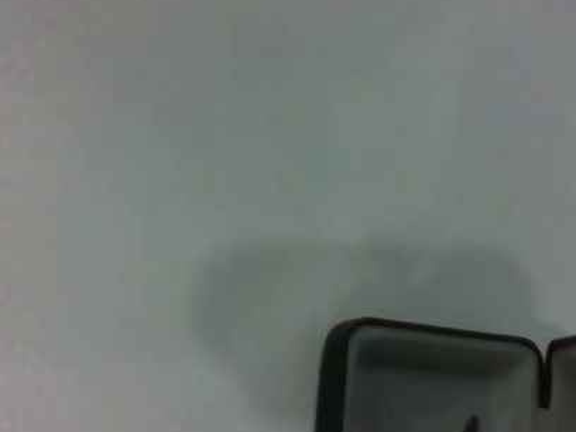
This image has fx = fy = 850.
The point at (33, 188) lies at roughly 8.9 in from the camera.
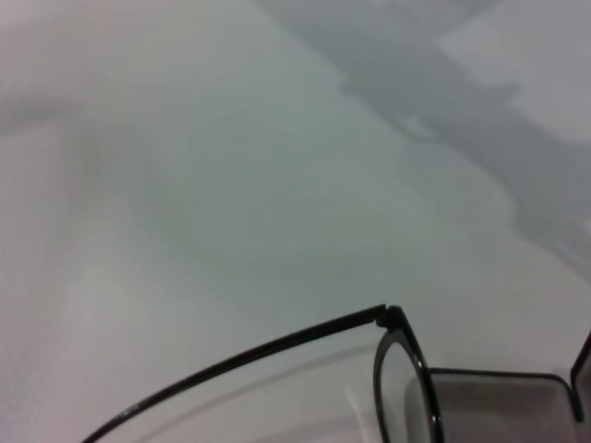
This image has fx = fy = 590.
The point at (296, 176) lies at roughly 11.8 in from the camera.
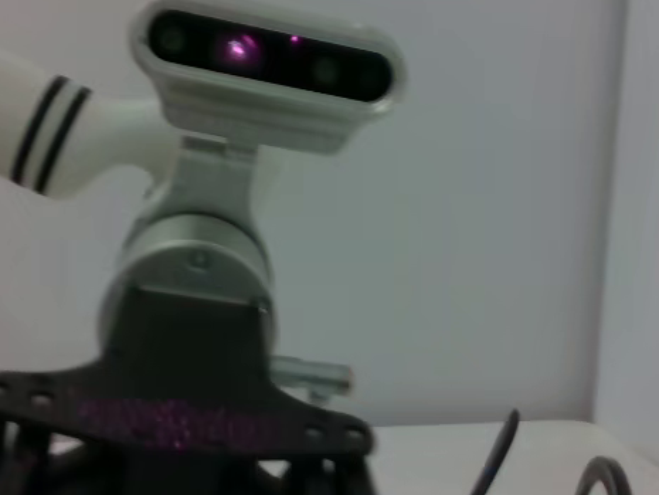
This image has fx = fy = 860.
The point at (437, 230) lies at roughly 31.5 in from the camera.
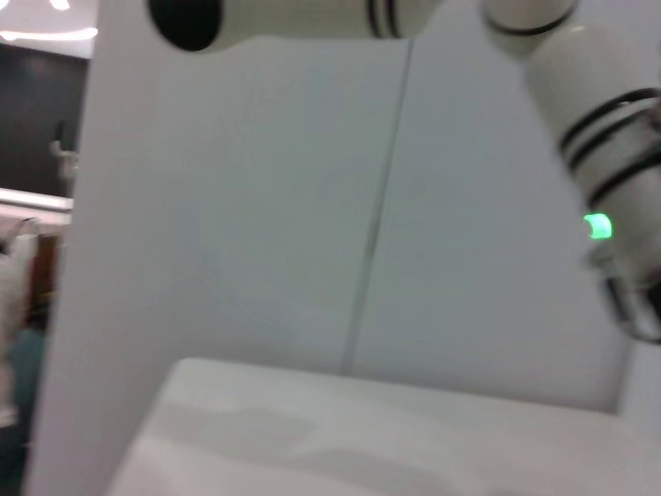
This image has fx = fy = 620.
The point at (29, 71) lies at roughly 181.7 in from the camera.
